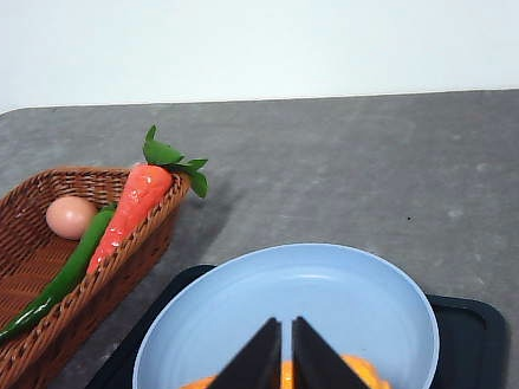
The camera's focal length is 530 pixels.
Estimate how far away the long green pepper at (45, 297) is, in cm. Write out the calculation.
Physical size ≈ 12.2 cm
Edges: (10, 339), (108, 224)
Apparent size = √((108 − 10)² + (339 − 224)²) = 151 px
Depth = focal length × physical size / apparent size = 530 × 12.2 / 151 = 42.8 cm
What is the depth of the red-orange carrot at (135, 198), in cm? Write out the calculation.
Physical size ≈ 9.9 cm
Edges: (92, 256), (159, 166)
Apparent size = √((159 − 92)² + (256 − 166)²) = 112 px
Depth = focal length × physical size / apparent size = 530 × 9.9 / 112 = 46.8 cm
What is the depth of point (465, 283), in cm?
40.1
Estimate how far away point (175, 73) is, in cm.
82.8
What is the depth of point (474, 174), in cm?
52.2
